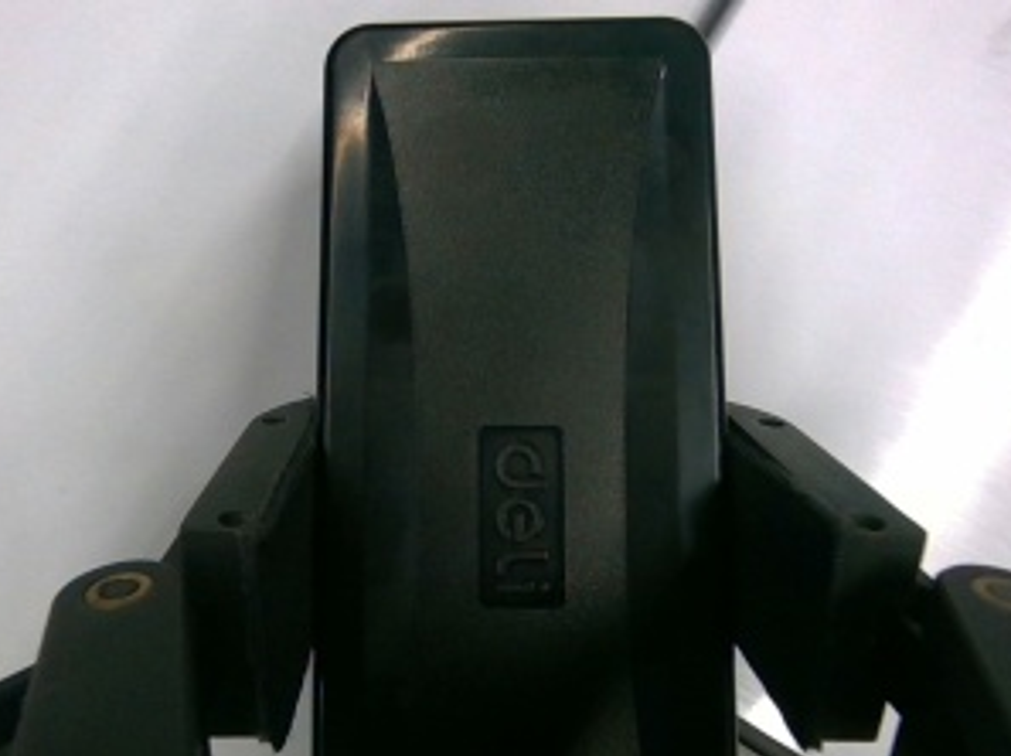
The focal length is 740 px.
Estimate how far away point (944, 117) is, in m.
0.119
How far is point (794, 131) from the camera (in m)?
0.122
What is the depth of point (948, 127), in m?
0.119
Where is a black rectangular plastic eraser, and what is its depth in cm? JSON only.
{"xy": [522, 604], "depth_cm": 7.8}
